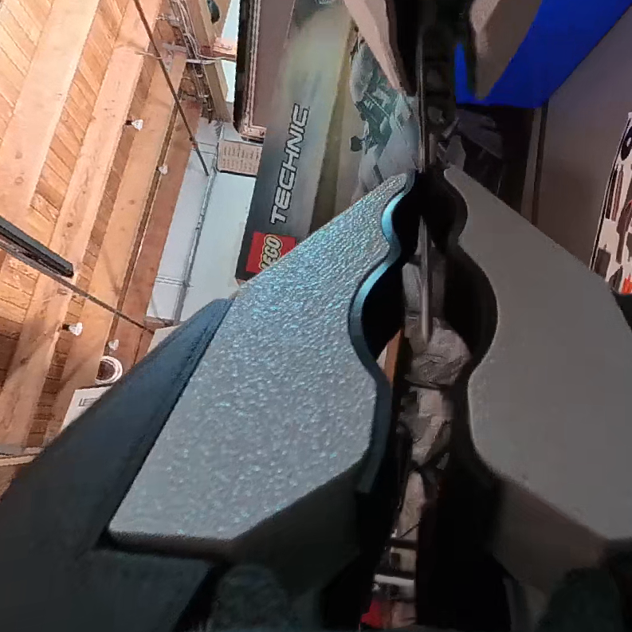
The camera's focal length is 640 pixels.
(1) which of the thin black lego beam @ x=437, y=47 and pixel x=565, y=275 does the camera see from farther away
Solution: thin black lego beam @ x=437, y=47
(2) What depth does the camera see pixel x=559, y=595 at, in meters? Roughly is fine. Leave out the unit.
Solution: 0.06
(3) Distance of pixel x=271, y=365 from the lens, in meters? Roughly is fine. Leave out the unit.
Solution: 0.09
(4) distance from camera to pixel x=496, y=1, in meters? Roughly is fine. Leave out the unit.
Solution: 0.11
